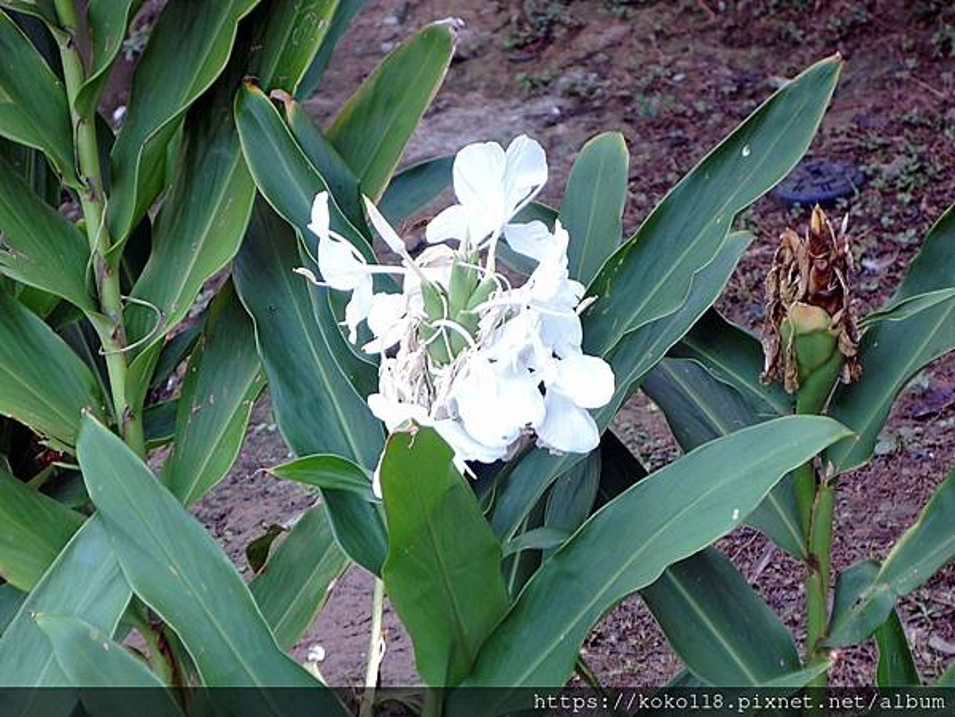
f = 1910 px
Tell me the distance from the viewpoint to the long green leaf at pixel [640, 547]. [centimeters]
Roughly 118.6 cm.
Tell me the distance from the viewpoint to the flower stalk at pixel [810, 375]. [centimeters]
Roughly 130.9 cm.
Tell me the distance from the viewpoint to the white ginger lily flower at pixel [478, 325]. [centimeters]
Roughly 116.2 cm.
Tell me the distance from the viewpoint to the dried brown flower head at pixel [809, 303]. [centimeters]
Roughly 128.4 cm.
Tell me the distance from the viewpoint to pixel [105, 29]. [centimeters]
Roughly 147.8 cm.
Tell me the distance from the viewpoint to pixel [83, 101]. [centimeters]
Roughly 147.2 cm.
